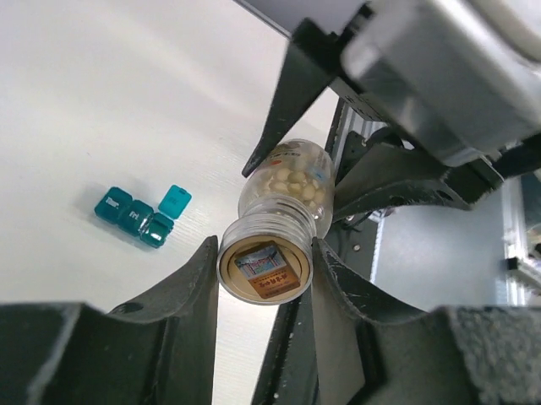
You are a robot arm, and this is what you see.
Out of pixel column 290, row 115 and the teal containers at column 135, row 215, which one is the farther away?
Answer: For pixel column 290, row 115 versus the teal containers at column 135, row 215, the deeper object is the teal containers at column 135, row 215.
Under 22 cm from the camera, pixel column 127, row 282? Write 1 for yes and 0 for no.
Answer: 0
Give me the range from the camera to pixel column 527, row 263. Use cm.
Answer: The camera is separated from pixel column 527, row 263 by 75.1 cm.
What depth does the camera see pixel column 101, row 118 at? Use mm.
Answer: Seen from the camera, pixel column 101, row 118 lies at a depth of 435 mm.
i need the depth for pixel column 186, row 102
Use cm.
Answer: From the viewpoint of this photo, pixel column 186, row 102 is 50.3 cm away.
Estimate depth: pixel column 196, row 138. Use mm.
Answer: The depth of pixel column 196, row 138 is 491 mm.
